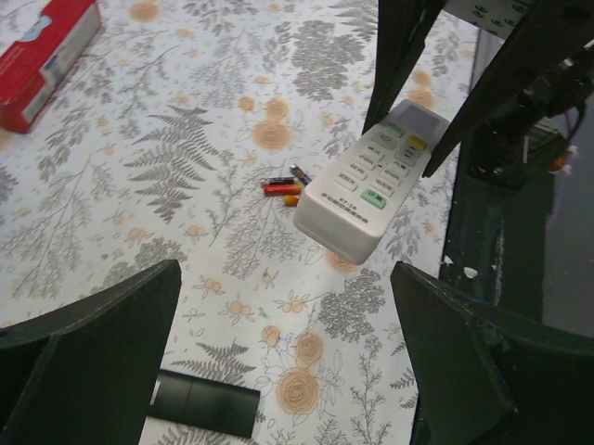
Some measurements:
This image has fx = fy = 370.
<question>quick q: the remote near (367, 181) under 31 cm from the cam?
[A] No
[B] Yes</question>
<answer>[B] Yes</answer>
<question>How far into the scene is the flat black bar near (204, 403), counting from the camera?
[A] 31.7 cm
[B] 46.9 cm</question>
<answer>[A] 31.7 cm</answer>
<question>I'd like the distance from the camera to the point at (258, 146).
[A] 44.0 cm
[B] 138.1 cm
[C] 244.6 cm
[D] 78.0 cm</question>
<answer>[A] 44.0 cm</answer>
<question>Calculate the distance from the point at (110, 198) to the remote near (367, 181).
[A] 214.5 cm
[B] 61.1 cm
[C] 114.5 cm
[D] 32.6 cm</question>
<answer>[D] 32.6 cm</answer>
<question>Which one is farther, camera-wise: the point at (247, 414) or the point at (37, 66)?
[A] the point at (37, 66)
[B] the point at (247, 414)</question>
<answer>[A] the point at (37, 66)</answer>
<question>What's the range from the camera to the point at (265, 283)?
[A] 37.6 cm
[B] 89.1 cm
[C] 57.9 cm</question>
<answer>[A] 37.6 cm</answer>
<question>Can you estimate how far the flat black bar near (204, 403) is from the point at (519, 164)?
[A] 16.5 cm
[B] 47.1 cm
[C] 27.9 cm
[D] 79.5 cm</question>
<answer>[B] 47.1 cm</answer>
